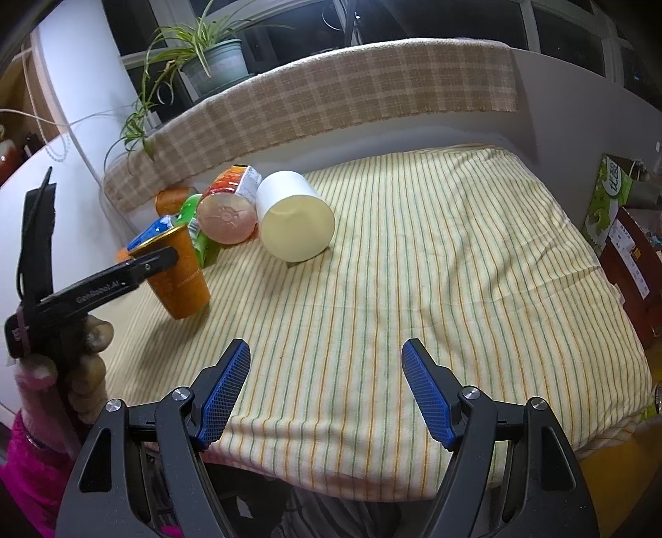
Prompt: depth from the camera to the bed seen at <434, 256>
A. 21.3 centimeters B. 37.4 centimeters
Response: A.

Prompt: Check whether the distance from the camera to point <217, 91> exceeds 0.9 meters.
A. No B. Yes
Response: A.

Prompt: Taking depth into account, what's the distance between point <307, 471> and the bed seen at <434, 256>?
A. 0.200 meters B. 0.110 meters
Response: A.

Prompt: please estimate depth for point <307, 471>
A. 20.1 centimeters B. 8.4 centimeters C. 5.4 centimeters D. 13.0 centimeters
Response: D.

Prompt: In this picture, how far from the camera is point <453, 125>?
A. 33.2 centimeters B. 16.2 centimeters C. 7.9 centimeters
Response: A.

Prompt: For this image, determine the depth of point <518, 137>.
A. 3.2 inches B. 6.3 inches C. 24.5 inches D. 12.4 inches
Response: D.

